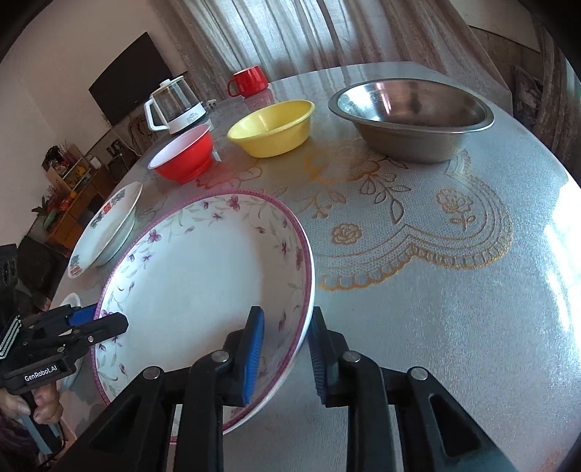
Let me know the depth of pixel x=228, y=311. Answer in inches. 5.9 inches
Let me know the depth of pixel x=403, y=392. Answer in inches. 2.4 inches
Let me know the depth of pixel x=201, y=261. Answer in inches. 7.4 inches
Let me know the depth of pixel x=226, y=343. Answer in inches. 3.5 inches
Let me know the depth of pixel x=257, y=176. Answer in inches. 10.0 inches
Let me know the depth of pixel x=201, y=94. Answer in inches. 62.9 inches
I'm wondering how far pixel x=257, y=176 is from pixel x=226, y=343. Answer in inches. 8.0 inches
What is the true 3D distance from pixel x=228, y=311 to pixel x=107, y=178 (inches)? 130.6 inches
